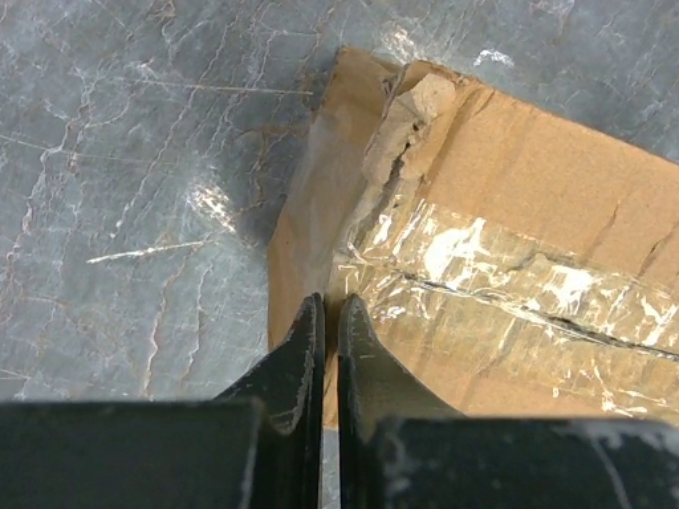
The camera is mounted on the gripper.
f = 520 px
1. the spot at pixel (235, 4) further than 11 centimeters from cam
Yes
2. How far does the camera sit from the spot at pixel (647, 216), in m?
0.148
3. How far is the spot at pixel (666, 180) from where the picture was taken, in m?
0.144
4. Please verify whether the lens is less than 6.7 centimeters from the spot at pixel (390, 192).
No
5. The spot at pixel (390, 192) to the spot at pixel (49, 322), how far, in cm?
22.2
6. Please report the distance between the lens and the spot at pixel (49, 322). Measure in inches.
10.8
